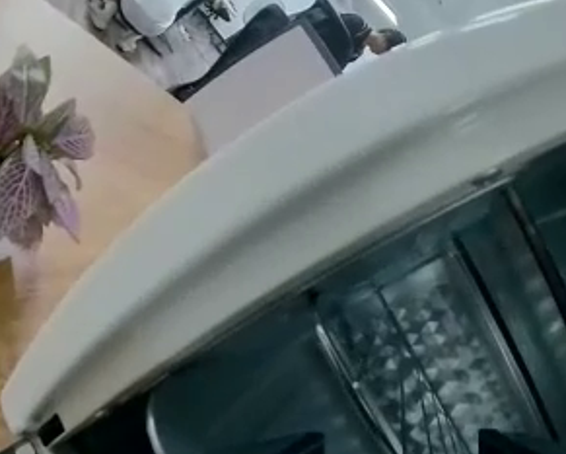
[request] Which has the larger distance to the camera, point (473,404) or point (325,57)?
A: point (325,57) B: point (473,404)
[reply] A: point (325,57)
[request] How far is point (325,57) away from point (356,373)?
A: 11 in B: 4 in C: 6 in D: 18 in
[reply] D: 18 in
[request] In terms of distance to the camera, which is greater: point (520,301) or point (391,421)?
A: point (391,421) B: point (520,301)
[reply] A: point (391,421)
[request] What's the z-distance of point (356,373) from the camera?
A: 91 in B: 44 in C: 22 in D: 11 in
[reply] D: 11 in
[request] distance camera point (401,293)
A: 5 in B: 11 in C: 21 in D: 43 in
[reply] B: 11 in
